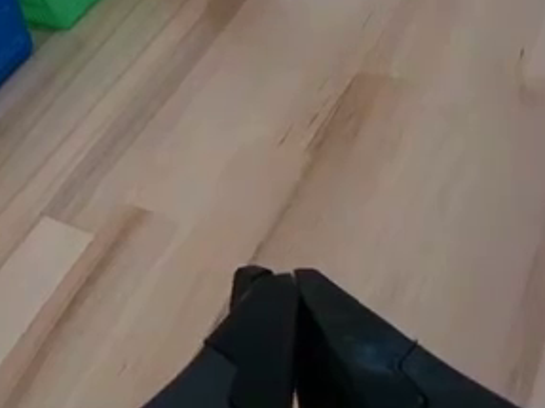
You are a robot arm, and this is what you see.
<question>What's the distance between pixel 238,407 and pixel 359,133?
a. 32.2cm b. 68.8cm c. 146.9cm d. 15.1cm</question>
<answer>a.</answer>
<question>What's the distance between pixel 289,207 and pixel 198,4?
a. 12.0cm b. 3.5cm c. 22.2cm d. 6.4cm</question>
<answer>c.</answer>
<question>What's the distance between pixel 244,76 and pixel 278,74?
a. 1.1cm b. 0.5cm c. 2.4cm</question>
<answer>c.</answer>
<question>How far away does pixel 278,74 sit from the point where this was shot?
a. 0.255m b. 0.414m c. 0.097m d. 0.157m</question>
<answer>b.</answer>
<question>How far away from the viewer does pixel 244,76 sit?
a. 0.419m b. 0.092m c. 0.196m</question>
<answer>a.</answer>
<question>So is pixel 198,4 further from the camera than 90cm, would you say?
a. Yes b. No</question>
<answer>b.</answer>
